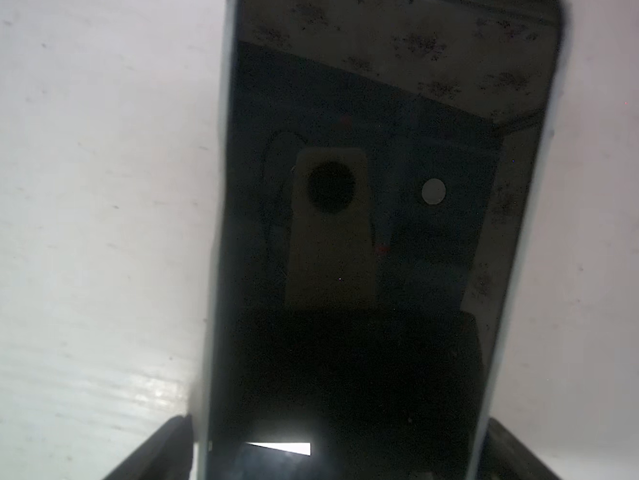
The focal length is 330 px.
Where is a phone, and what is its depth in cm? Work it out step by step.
Location: (360, 262)
Edges: (216, 244), (513, 265)
Span in pixels = √((513 − 216)² + (265 − 244)²) = 298 px
Real span ≈ 7.6 cm
Depth = focal length × real span ÷ span in pixels = 330 × 7.6 ÷ 298 = 8.4 cm
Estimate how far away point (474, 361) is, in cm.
8.3
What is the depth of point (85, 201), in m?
0.086
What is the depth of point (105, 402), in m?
0.098
